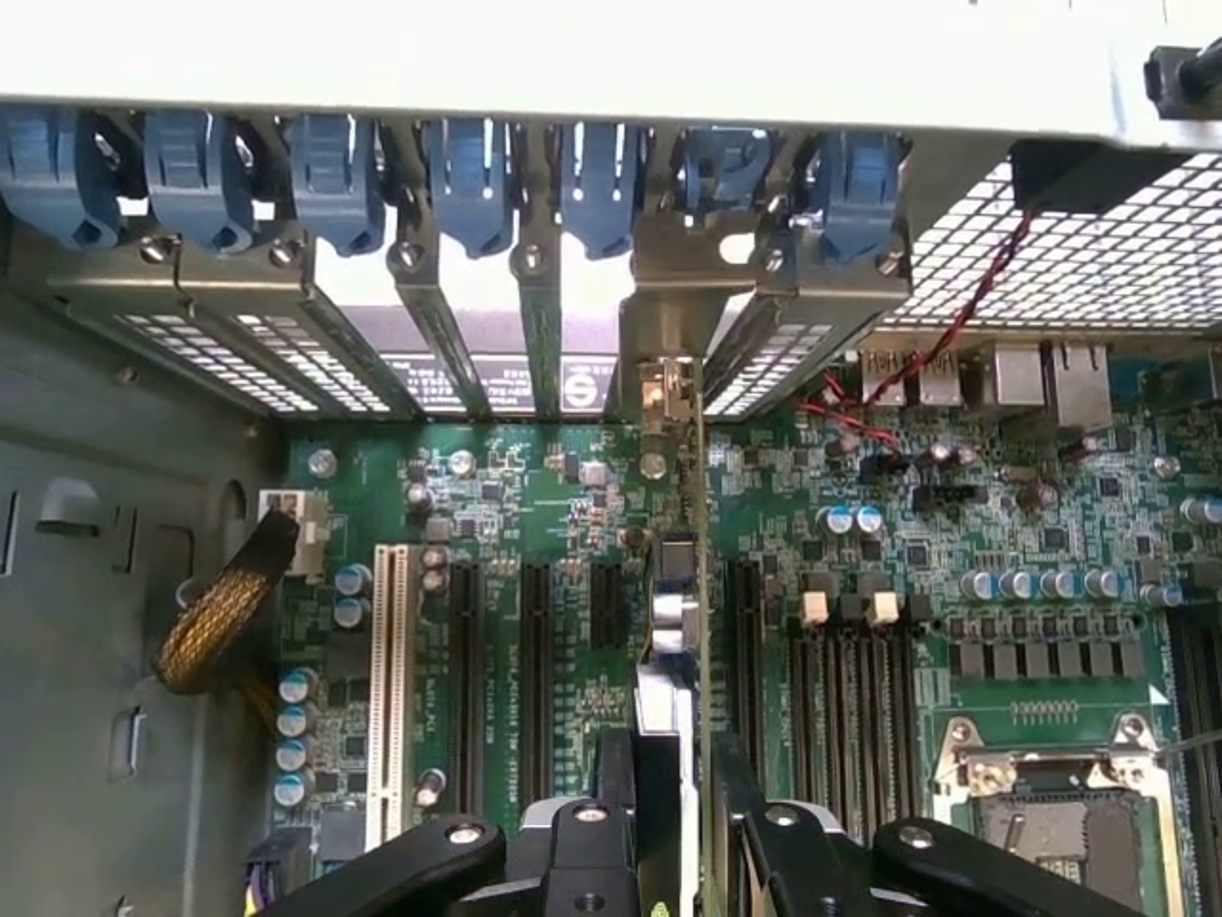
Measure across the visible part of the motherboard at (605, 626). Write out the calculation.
Physical size ≈ 27.7 cm
Edge pixels: (282, 608), (1174, 658)
Size in the image = sqrt((1174 - 282)^2 + (658 - 608)^2) = 893 px
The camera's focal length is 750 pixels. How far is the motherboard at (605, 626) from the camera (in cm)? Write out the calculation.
Distance from the camera = focal length * physical size / size in the image = 750 * 27.7 / 893 = 23.3 cm
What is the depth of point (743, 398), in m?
0.203
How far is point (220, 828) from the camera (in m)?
0.193
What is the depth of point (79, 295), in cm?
12.3
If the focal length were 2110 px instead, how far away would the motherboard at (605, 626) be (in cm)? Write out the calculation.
Distance from the camera = focal length * physical size / size in the image = 2110 * 27.7 / 893 = 65.5 cm
